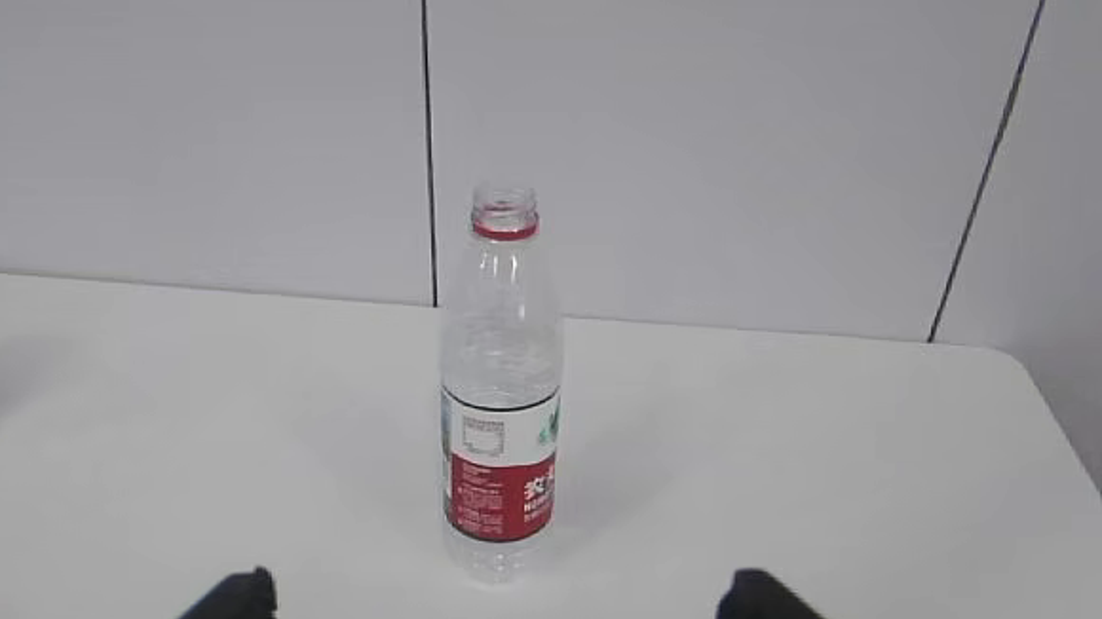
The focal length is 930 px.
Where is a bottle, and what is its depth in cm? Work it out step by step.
Location: (500, 356)
Edges: (441, 383), (559, 383)
Apparent size = 559 - 441 = 118 px
True size ~ 5.9 cm
Distance = focal length * true size / apparent size = 930 * 5.9 / 118 = 46.5 cm
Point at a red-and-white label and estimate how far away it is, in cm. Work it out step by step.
Location: (500, 450)
Edges: (446, 464), (554, 466)
Apparent size = sqrt((554 - 446)**2 + (466 - 464)**2) = 108 px
True size ~ 5.7 cm
Distance = focal length * true size / apparent size = 930 * 5.7 / 108 = 49.1 cm
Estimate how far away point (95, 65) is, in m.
0.700
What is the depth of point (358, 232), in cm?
75.2
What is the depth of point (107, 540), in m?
0.558
